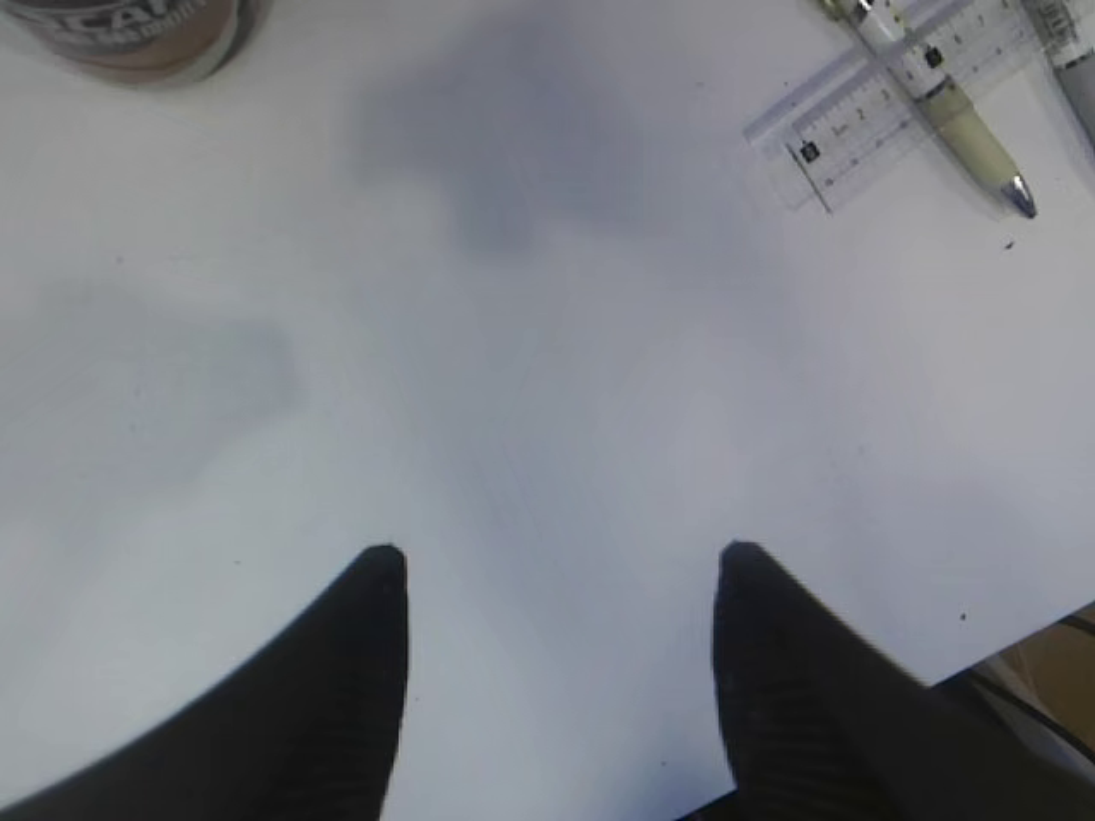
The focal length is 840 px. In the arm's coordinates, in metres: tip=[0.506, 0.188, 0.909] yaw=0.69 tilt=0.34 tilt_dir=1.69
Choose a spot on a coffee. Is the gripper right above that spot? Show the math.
Coffee: at (129, 26)
Going straight down, the gripper lands at: (471, 451)
Offset right in the picture ≈ -0.078 m
Offset up in the picture ≈ 0.102 m
Picture right, in the arm's axes = (cos(yaw), sin(yaw)) = (cos(0.69), sin(0.69)) = (0.771, 0.637)
Picture up, in the arm's axes = (-sin(yaw), cos(yaw)) = (-0.637, 0.771)
Move = offset right × picture right + offset up × picture up = -0.078 × (0.771, 0.637) + 0.102 × (-0.637, 0.771) = (-0.125, 0.029) m
Goal = tip + move = (0.506, 0.188) + (-0.125, 0.029) = (0.381, 0.217) m
Length of the move = √((-0.125)² + 0.029²) = 0.128 m
Lined up (within 0.02 m)? 0.128 ≥ 0.02, so no
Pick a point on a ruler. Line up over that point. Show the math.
Ruler: at (890, 103)
Going straight down, the gripper lands at: (471, 451)
Offset right in the picture ≈ 0.132 m
Offset up in the picture ≈ 0.109 m
Picture right, in the arm's axes = (cos(yaw), sin(yaw)) = (cos(0.69), sin(0.69)) = (0.771, 0.637)
Picture up, in the arm's axes = (-sin(yaw), cos(yaw)) = (-0.637, 0.771)
Move = offset right × picture right + offset up × picture up = 0.132 × (0.771, 0.637) + 0.109 × (-0.637, 0.771) = (0.032, 0.168) m
Goal = tip + move = (0.506, 0.188) + (0.032, 0.168) = (0.538, 0.356) m
Length of the move = √(0.032² + 0.168²) = 0.171 m
Lined up before the move (within 0.02 m)? 0.171 ≥ 0.02, so no
